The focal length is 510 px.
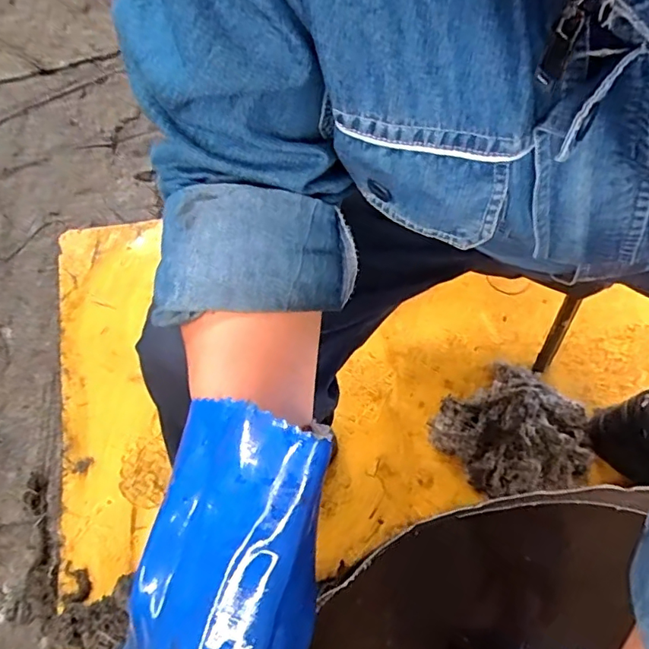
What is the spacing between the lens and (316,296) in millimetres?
299

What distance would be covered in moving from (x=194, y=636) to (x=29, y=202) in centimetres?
86.5

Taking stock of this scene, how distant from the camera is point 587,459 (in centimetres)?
69.5

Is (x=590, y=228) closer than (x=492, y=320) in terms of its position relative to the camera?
Yes

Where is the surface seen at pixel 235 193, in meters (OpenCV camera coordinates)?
(-0.048, -0.072, 0.280)

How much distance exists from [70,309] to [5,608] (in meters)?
0.418

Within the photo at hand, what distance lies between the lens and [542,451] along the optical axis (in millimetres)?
652

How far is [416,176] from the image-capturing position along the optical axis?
0.831 feet

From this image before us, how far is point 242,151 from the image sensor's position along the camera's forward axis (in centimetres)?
29.0

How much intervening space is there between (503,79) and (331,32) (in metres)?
0.078

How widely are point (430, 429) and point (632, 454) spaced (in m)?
0.260

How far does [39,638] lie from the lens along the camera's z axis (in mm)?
652

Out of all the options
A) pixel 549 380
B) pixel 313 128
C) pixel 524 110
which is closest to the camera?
pixel 524 110

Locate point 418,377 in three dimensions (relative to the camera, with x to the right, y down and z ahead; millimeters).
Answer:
(144, 81, 788)

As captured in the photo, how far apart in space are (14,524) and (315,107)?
71.8 centimetres

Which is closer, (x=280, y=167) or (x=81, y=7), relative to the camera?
(x=280, y=167)

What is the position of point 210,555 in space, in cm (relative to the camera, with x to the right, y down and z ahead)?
(-4.7, 9.5, 21.0)

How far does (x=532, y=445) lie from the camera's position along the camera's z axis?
0.656 m

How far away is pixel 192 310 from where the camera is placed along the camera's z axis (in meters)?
0.276

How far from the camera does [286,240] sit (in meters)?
0.284

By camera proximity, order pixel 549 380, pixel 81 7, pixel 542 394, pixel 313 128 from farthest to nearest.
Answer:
pixel 81 7
pixel 549 380
pixel 542 394
pixel 313 128

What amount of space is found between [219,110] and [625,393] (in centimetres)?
72.5

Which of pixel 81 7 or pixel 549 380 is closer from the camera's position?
pixel 549 380
